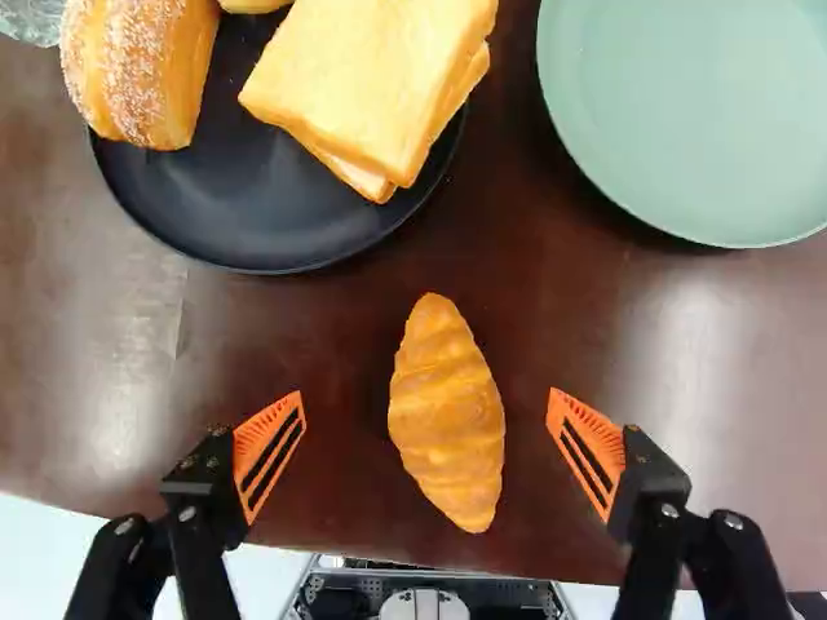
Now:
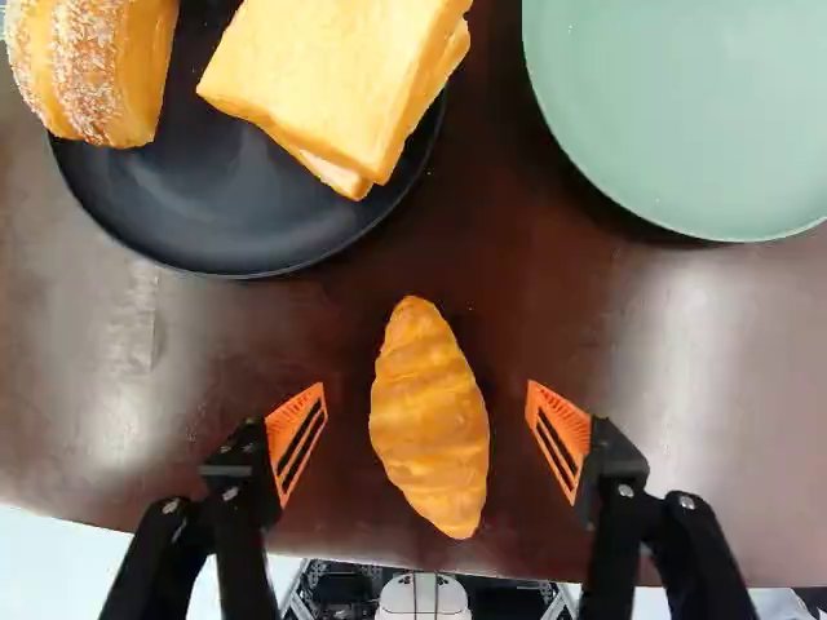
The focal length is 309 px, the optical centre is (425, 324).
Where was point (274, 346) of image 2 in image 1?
[295, 341]
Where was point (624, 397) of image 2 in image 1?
[634, 397]
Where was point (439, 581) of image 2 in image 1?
[441, 599]
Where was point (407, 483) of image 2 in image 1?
[424, 473]
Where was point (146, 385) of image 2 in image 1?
[169, 376]
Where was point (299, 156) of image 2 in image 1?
[327, 162]
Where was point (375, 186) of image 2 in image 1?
[399, 190]
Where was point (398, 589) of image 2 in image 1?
[399, 606]
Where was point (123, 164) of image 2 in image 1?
[159, 165]
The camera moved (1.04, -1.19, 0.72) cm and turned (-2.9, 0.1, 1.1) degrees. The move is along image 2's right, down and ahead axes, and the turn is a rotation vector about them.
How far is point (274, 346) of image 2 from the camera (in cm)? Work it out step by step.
Match in image 1: (295, 341)
Lens distortion: small
Corrected for the turn = (295, 341) rotated by (2.9, -0.1, -1.1) degrees = (295, 328)
Parallax in x = 295 − 274 = 21 px
Pixels from centre = 295 − 425 = -130 px
Depth = (focal length × move right − pixels from centre × move ahead) / parallax = (309 × 1.04 − (-130) × 0.72) / 21 = (321.36 − (-93.6)) / 21 = 414.96 / 21 = 19.8 cm
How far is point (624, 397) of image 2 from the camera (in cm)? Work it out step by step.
Match in image 1: (634, 397)
Lens distortion: small
Corrected for the turn = (634, 397) rotated by (2.9, -0.1, -1.1) degrees = (632, 377)
Parallax in y = 377 − 397 = -20 px
Pixels from centre = 377 − 324 = 53 px
Depth = (focal length × move down − pixels from centre × move ahead) / parallax = (309 × (-1.19) − 53 × 0.72) / (-20) = (-367.71 − 38.16) / (-20) = -405.87 / (-20) = 20.3 cm
